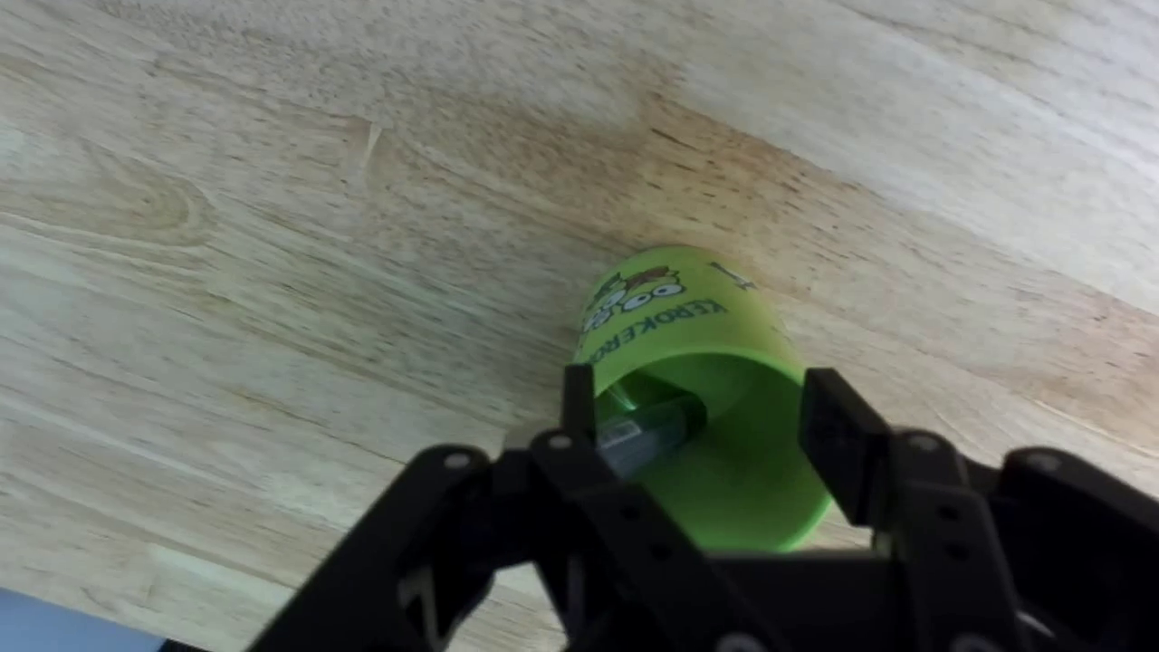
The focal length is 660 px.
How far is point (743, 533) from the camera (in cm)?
22.1
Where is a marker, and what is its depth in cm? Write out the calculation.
Pixel: (653, 434)
Edges: (638, 407), (667, 454)
Size in pixels = √((667 − 638)² + (454 − 407)²) = 55 px
Real size ≈ 2.3 cm
Depth = focal length × real size ÷ size in pixels = 660 × 2.3 ÷ 55 = 27.6 cm
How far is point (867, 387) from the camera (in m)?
0.292
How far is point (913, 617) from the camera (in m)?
0.078
